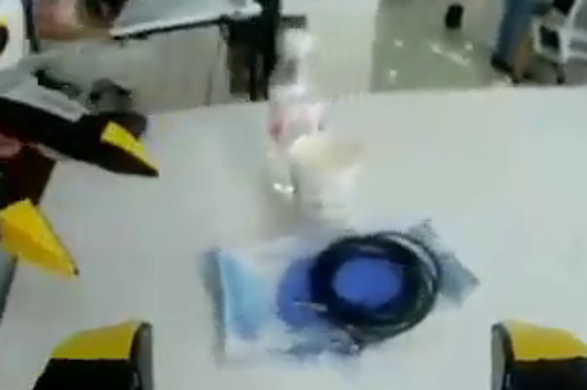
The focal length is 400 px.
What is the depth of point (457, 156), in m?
0.542
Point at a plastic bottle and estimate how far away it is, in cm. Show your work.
Pixel: (296, 105)
Edges: (269, 112), (322, 112)
Size in the image = 322 − 269 = 53 px
Real size ≈ 5.3 cm
Depth = focal length × real size / size in the image = 400 × 5.3 / 53 = 40.0 cm
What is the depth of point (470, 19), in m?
4.579
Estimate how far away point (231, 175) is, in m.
0.476
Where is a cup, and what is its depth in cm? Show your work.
Pixel: (324, 161)
Edges: (314, 219), (328, 135)
Size in the image = √((328 − 314)² + (219 − 135)²) = 85 px
Real size ≈ 8.3 cm
Depth = focal length × real size / size in the image = 400 × 8.3 / 85 = 39.1 cm
